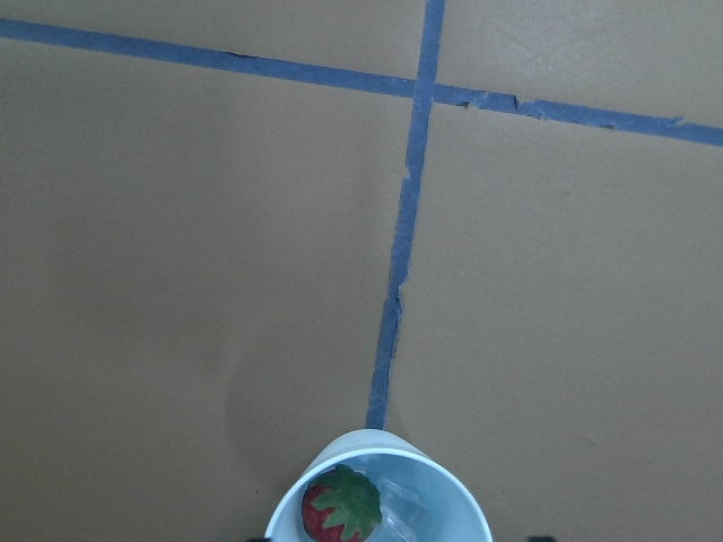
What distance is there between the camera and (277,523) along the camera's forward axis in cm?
18.3

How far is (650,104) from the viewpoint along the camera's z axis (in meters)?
0.274

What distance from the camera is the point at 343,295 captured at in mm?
262

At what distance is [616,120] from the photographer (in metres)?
0.273

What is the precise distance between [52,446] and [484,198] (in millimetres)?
245

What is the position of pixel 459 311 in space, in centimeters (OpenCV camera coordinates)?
(4.9, 1.9, 26.3)

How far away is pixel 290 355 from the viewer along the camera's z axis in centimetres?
25.9

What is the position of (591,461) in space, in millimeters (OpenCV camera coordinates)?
(113, 92, 259)

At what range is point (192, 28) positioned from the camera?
27.2 centimetres

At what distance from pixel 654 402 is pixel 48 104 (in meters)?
0.341

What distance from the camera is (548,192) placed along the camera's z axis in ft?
0.882

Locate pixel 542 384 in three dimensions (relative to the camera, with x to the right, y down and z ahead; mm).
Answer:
(90, 55, 261)

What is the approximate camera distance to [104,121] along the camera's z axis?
0.267m

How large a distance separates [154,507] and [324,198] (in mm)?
172

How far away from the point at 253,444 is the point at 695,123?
27.9 cm

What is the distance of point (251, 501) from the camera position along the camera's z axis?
253mm

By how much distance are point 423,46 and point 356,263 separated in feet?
0.390

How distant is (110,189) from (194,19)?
0.322 ft
